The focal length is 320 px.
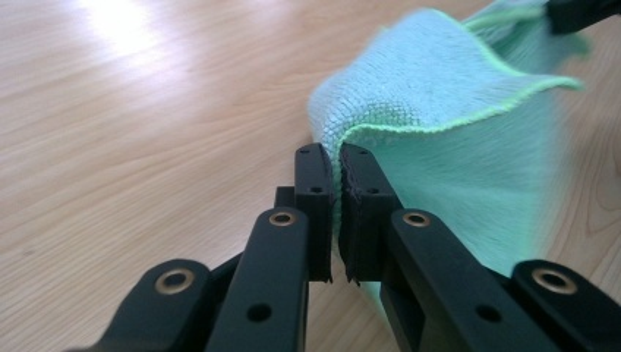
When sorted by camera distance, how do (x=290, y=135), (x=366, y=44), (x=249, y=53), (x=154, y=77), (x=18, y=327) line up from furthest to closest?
(x=366, y=44) > (x=249, y=53) > (x=154, y=77) > (x=290, y=135) > (x=18, y=327)

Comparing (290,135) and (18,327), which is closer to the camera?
(18,327)

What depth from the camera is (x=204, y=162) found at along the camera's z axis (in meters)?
0.21

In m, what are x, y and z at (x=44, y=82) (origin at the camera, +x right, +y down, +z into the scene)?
(-0.198, -0.070, 0.235)

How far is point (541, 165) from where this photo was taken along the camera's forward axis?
0.24m

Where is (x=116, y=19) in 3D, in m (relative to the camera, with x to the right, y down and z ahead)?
(-0.178, -0.143, 0.288)

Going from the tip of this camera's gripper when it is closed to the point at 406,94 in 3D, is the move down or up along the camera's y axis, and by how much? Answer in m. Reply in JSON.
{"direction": "up", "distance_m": 0.033}

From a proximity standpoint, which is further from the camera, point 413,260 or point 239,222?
point 239,222

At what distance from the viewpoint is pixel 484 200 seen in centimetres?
20.7

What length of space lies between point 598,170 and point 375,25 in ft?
0.76

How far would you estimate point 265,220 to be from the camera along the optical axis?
0.08 meters

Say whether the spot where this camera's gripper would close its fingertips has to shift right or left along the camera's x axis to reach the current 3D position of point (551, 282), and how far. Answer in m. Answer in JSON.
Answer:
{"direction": "right", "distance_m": 0.042}

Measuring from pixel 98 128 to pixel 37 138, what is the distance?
3.6 centimetres

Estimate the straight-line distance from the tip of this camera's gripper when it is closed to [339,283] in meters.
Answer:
0.09

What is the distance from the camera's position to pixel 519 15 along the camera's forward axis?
0.17 metres

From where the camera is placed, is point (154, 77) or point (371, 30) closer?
point (154, 77)

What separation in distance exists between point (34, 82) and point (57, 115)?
0.139 feet

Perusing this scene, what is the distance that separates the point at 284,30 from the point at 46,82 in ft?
0.65

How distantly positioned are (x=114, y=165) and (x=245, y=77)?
0.389 feet

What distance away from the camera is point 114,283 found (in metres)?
0.16

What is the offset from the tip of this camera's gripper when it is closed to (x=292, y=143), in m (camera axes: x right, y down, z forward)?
(-0.018, -0.019, 0.117)

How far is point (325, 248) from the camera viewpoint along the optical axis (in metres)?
0.09

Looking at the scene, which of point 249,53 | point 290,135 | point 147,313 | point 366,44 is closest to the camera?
point 147,313

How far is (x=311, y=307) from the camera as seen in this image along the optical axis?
6.45 inches

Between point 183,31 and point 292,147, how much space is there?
16.5 cm

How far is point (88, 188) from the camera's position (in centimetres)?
18.9

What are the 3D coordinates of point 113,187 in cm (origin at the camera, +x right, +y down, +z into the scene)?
(-11.9, 0.6, 19.1)
